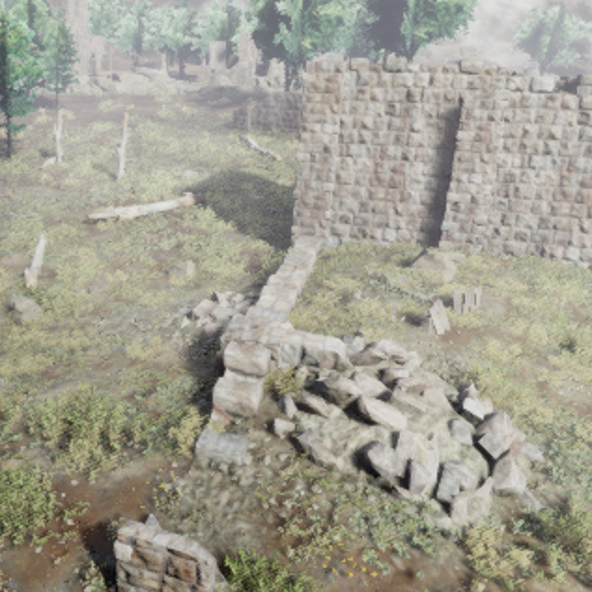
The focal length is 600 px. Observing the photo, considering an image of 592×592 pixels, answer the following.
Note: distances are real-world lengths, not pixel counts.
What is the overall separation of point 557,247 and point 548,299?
11.6 ft

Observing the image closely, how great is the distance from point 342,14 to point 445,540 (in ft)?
143

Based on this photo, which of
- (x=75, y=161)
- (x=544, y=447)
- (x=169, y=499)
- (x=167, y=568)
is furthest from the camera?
(x=75, y=161)

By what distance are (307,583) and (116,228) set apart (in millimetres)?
17807

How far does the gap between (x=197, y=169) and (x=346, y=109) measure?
14.9 metres

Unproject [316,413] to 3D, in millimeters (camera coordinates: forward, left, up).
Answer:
(11434, -301, -2143)

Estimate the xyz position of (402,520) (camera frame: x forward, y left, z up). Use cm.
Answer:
(1016, -160, -353)

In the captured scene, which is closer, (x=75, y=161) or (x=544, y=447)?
(x=544, y=447)

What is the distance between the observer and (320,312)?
1516cm

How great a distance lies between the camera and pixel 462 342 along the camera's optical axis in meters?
15.5

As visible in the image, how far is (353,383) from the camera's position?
11762mm

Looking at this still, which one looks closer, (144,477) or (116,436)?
(144,477)

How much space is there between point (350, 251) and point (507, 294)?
208 inches

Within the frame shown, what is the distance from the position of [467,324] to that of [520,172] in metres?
7.21

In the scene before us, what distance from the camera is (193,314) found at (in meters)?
16.1

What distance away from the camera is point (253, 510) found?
32.1ft

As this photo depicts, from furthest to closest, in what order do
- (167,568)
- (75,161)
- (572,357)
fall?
(75,161) → (572,357) → (167,568)

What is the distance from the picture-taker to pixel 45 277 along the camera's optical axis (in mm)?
19101

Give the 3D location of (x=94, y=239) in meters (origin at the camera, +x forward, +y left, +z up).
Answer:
(22.36, 7.93, 2.22)

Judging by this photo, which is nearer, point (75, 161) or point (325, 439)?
point (325, 439)

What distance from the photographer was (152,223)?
78.6 feet

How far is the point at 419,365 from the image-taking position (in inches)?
542

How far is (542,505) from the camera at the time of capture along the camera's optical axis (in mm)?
11302
